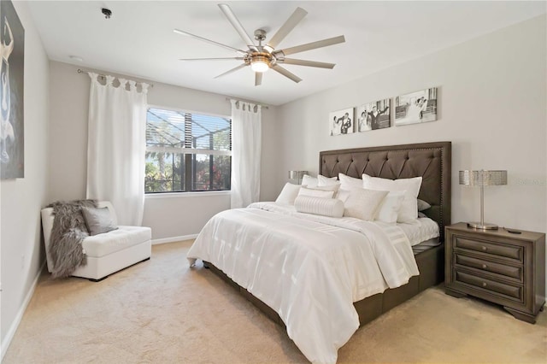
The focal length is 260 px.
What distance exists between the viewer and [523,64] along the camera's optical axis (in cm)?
242

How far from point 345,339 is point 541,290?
1964mm

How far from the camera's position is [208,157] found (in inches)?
189

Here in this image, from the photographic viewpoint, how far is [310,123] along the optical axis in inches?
188

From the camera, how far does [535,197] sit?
2.36 meters

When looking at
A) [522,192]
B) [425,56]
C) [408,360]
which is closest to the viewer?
[408,360]

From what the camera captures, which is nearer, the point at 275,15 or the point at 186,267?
the point at 275,15

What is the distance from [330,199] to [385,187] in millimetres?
832

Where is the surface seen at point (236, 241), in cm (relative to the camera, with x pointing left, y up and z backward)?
(37, -58, -251)

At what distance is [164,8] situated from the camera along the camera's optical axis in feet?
7.45

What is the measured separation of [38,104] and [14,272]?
69.5 inches

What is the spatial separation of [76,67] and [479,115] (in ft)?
16.6

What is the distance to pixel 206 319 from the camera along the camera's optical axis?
2059mm

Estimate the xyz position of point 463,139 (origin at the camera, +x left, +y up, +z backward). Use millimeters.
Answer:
(-2100, 467, -2822)

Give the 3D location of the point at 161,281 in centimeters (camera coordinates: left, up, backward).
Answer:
(122, -108, -278)

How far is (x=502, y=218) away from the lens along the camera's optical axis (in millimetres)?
2545

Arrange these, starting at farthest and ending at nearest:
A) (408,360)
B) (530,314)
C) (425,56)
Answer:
1. (425,56)
2. (530,314)
3. (408,360)

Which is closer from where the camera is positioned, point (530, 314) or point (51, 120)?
point (530, 314)

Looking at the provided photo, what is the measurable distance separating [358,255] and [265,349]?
91 cm

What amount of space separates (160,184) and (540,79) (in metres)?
4.89

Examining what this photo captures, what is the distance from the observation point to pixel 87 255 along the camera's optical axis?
9.09 ft

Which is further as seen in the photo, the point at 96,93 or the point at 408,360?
the point at 96,93

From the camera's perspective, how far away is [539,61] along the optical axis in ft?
7.64
